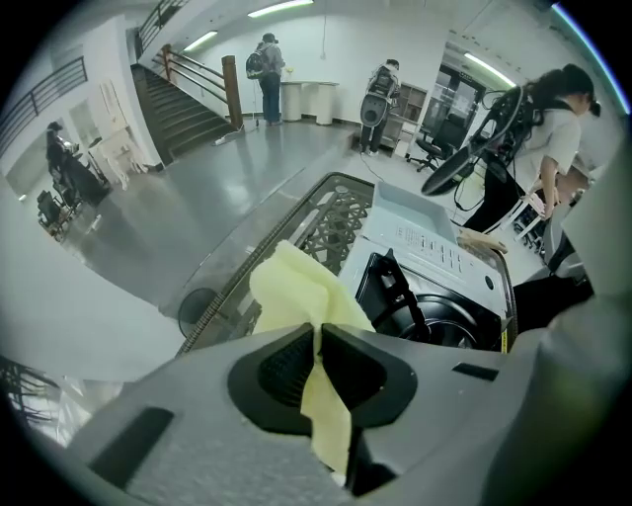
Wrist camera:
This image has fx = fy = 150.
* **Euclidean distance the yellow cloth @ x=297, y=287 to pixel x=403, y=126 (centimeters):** 311
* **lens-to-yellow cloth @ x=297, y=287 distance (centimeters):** 13
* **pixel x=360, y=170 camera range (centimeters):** 187
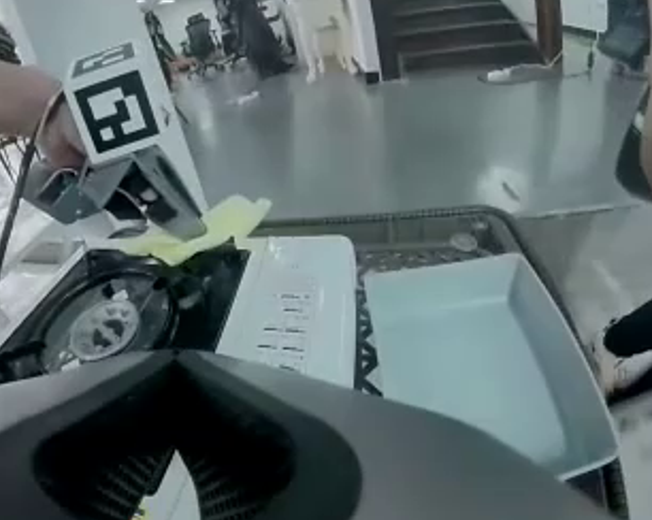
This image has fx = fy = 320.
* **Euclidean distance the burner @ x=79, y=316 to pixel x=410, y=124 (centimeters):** 205
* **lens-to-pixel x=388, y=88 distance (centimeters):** 241
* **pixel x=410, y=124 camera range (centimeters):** 195
